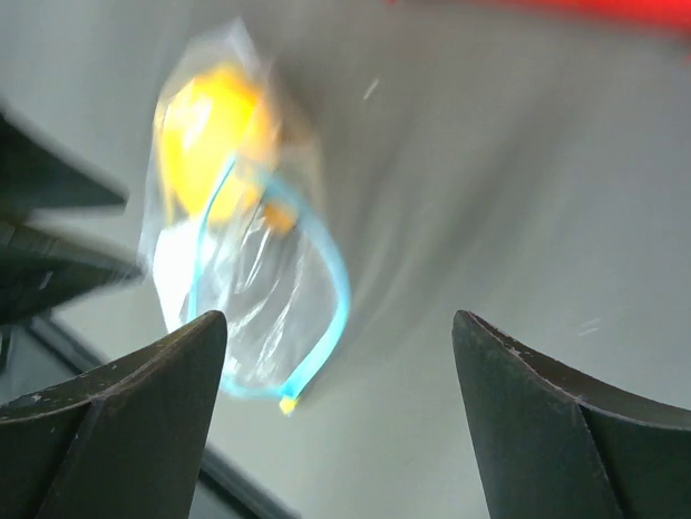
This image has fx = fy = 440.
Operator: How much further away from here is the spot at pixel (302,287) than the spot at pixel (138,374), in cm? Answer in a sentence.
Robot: The gap is 20.7 cm.
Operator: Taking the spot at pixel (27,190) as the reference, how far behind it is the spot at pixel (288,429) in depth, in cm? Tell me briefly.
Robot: 6.9 cm.
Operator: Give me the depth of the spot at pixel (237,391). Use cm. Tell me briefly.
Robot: 33.4 cm or so.
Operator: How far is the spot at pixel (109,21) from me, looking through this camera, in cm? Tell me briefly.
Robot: Depth: 32.0 cm.
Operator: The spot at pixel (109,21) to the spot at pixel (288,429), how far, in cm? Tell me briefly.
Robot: About 32.8 cm, straight-line.
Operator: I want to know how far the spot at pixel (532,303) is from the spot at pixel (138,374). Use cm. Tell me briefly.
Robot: 21.0 cm or so.
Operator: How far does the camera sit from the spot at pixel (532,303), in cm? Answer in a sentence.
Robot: I'd say 24.0 cm.
